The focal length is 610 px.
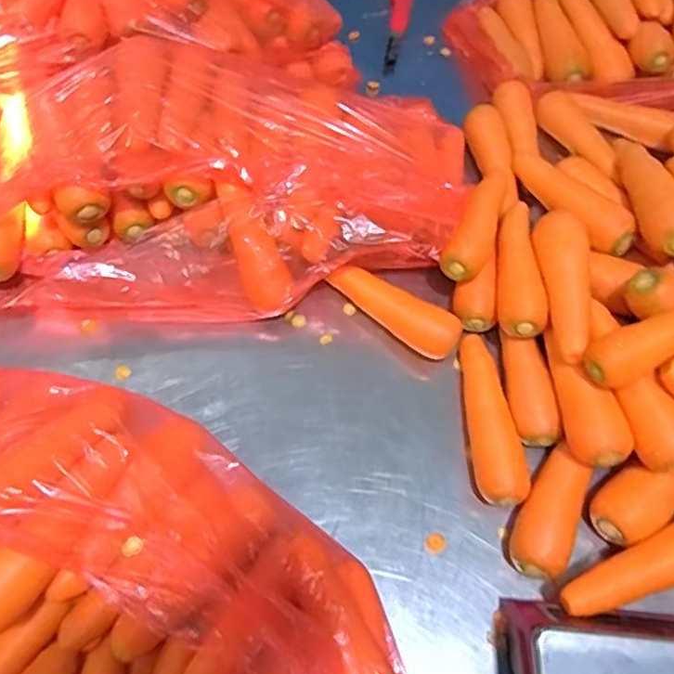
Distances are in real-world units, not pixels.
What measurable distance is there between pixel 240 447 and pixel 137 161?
318mm

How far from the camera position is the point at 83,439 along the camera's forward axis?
506 mm

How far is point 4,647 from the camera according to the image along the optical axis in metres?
0.47

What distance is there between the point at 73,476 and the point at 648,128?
0.83 metres

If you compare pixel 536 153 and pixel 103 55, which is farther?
pixel 536 153

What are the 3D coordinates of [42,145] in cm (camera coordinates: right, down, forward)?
(-32.0, -20.8, 64.1)

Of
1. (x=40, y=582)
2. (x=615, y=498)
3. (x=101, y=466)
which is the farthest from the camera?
(x=615, y=498)

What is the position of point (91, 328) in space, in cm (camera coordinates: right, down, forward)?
(-28.3, -1.0, 68.7)

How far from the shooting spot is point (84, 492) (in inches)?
19.05

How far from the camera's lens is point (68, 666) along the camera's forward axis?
47.1 centimetres

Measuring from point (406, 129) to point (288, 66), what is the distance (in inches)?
7.84

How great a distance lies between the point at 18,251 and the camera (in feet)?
2.19

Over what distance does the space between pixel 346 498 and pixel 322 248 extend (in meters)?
0.27

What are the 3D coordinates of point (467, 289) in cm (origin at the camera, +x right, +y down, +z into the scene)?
(14.7, -5.4, 69.2)

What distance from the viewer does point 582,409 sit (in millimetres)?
588

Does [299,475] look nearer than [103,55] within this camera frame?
Yes

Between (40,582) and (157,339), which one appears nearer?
(40,582)

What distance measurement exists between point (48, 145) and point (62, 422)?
32.4cm

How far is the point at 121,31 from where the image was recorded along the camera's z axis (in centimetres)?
72.5

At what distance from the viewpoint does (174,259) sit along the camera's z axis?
65.6cm

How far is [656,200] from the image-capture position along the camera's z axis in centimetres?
67.7

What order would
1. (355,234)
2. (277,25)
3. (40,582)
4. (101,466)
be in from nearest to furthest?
1. (40,582)
2. (101,466)
3. (355,234)
4. (277,25)

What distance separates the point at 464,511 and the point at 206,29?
0.66 metres
